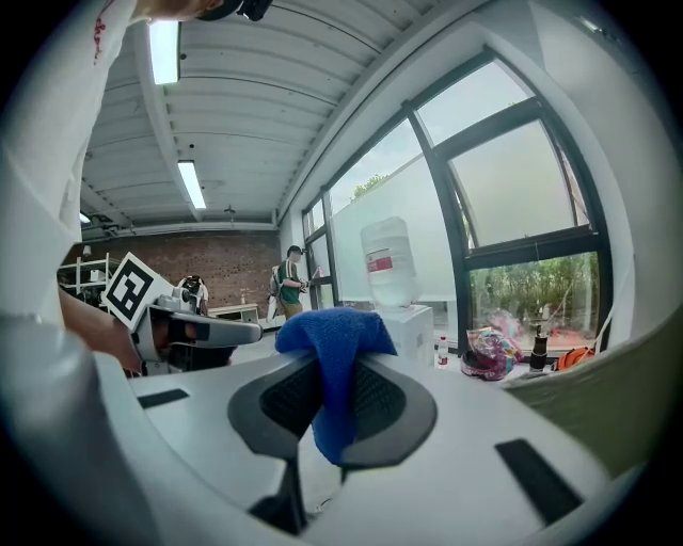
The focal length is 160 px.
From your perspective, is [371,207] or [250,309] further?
[250,309]

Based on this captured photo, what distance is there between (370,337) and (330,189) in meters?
2.67

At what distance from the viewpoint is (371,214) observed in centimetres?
173.2

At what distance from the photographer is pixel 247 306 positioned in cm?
302.6

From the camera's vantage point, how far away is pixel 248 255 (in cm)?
345.5

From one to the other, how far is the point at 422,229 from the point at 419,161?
1.989 feet

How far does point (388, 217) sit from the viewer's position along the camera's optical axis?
1.54 meters

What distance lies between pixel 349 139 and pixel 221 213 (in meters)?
3.16

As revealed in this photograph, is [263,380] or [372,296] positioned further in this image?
[372,296]

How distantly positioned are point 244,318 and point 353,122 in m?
3.65

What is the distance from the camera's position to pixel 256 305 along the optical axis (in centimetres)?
322.6

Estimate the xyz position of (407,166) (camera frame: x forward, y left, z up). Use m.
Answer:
(1.272, -0.620, 0.961)

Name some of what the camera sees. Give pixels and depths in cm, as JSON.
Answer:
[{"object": "cloth", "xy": [332, 331], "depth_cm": 9.6}]

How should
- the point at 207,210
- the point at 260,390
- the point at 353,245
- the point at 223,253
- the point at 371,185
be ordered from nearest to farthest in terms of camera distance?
the point at 260,390 < the point at 371,185 < the point at 353,245 < the point at 207,210 < the point at 223,253

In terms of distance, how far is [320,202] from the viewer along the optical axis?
2.70 metres

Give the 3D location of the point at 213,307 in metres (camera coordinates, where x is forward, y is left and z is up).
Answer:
(2.945, 2.735, -0.798)

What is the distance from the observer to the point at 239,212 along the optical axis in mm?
3216

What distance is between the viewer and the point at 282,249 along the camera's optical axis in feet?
12.12
